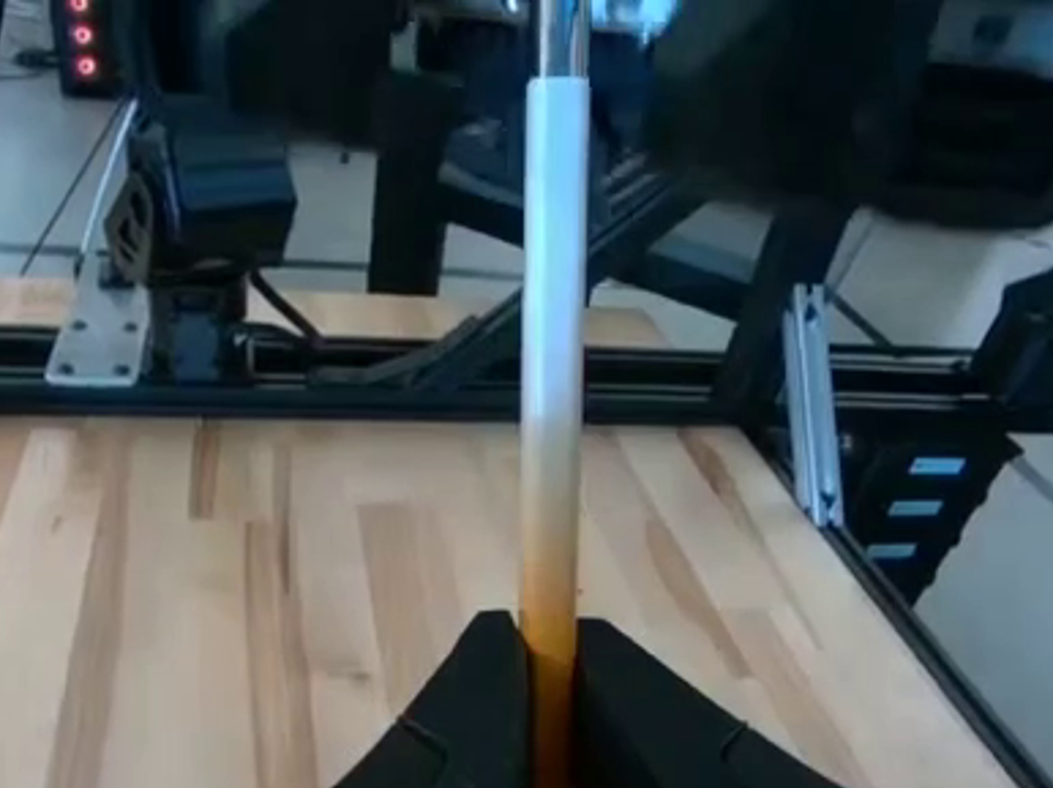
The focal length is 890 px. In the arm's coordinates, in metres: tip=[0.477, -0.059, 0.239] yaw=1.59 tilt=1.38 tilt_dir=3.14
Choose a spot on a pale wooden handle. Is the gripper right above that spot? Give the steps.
Pale wooden handle: at (557, 325)
Spot straight below the gripper: (547, 652)
Error right in the picture ~ -0.006 m
Error up in the picture ~ 0.001 m
Picture right, in the arm's axes = (cos(yaw), sin(yaw)) = (cos(1.59), sin(1.59)) = (-0.019, 1.000)
Picture up, in the arm's axes = (-sin(yaw), cos(yaw)) = (-1.000, -0.019)
Move = error right * picture right + error up * picture up = -0.006 * (-0.019, 1.000) + 0.001 * (-1.000, -0.019) = (-0.001, -0.006) m
Goal = tip + move = (0.477, -0.059) + (-0.001, -0.006) = (0.476, -0.065) m
Distance to move = sqrt((-0.001)**2 + (-0.006)**2) = 0.006 m
Lined up (within 0.02 m)? 0.006 < 0.02, so yes
